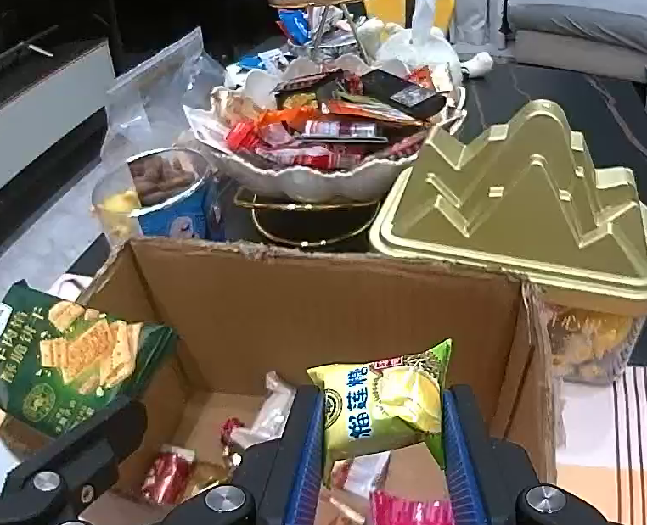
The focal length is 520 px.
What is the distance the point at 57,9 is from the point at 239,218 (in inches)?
61.75

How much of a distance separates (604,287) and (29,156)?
1492 millimetres

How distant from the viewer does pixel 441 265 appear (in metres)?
0.254

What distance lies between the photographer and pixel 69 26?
1578 mm

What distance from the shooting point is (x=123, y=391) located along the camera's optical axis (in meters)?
0.148

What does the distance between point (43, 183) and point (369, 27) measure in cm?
117.5

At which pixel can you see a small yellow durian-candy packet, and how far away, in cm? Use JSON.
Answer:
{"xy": [380, 397], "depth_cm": 11.1}

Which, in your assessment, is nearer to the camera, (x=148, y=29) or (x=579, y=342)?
(x=579, y=342)

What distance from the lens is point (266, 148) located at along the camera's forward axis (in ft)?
1.571

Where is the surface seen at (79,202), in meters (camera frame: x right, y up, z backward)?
(-0.755, 0.181, -1.482)

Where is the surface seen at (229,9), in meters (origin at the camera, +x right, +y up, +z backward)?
(-0.379, 0.959, -1.816)

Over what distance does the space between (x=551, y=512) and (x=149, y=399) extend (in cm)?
30.3

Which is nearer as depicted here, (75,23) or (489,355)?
(489,355)

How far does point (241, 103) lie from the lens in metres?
0.516

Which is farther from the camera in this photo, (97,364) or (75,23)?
(75,23)

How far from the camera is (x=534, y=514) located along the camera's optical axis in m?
0.069

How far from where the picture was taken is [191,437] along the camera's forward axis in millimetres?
349

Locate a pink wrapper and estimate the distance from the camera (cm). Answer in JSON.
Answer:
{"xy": [414, 524], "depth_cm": 25.7}

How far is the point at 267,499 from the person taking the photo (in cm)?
8.0
